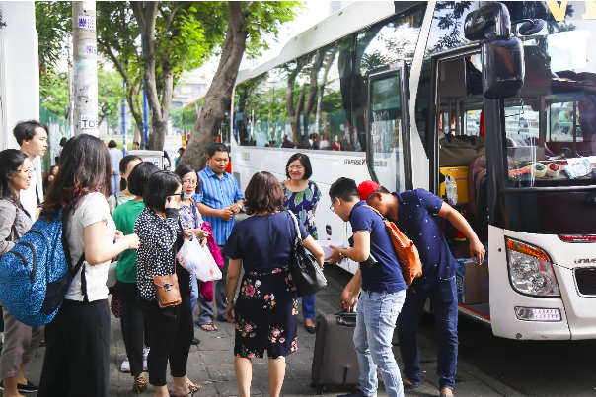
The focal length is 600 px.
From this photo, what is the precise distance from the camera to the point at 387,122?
675 centimetres

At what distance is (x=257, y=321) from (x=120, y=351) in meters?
2.24

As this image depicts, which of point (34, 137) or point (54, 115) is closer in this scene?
point (34, 137)

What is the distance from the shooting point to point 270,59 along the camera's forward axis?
12.6 m

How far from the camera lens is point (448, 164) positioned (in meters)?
6.43

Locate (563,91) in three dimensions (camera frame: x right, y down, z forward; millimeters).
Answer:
(2160, -874, 4887)

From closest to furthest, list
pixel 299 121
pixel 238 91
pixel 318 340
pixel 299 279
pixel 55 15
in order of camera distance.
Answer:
pixel 299 279 < pixel 318 340 < pixel 299 121 < pixel 238 91 < pixel 55 15

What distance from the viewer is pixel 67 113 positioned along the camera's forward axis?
30703 millimetres

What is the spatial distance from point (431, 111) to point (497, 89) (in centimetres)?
155

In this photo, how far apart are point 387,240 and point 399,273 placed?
0.24m

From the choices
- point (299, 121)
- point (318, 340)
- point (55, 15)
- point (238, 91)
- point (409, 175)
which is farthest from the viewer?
point (55, 15)

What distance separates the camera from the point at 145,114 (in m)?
26.5

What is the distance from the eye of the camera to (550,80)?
492 centimetres

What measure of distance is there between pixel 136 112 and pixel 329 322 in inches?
943

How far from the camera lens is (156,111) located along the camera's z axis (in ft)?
55.9

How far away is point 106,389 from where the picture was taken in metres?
3.41

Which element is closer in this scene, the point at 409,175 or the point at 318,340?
the point at 318,340

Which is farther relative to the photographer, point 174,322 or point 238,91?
point 238,91

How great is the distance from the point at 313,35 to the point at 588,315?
255 inches

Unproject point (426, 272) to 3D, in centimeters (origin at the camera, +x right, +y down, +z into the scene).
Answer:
(98, 56, 457)

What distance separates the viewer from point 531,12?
502 cm

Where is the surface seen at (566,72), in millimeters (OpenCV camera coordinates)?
(2170, -1019, 4855)

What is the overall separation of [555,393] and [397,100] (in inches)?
128
